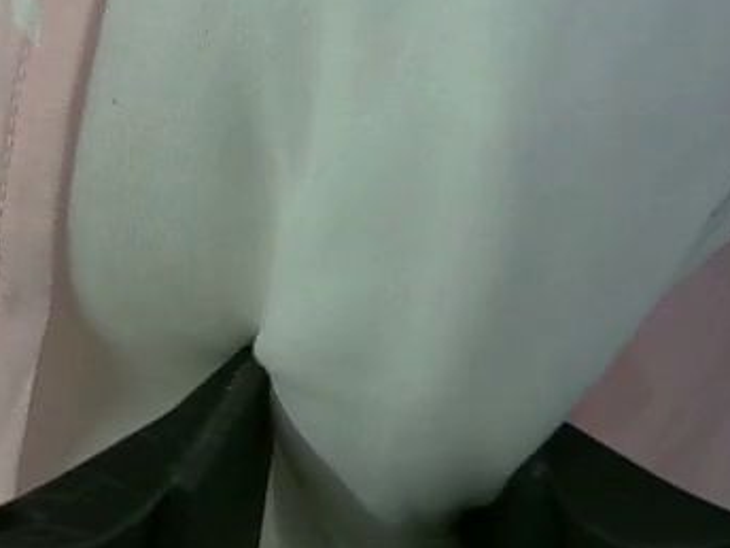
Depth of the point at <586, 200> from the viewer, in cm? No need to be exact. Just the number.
10

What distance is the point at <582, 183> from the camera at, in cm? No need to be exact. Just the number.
9

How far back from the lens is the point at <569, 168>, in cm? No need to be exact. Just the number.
9

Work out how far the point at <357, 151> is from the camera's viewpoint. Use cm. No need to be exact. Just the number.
10

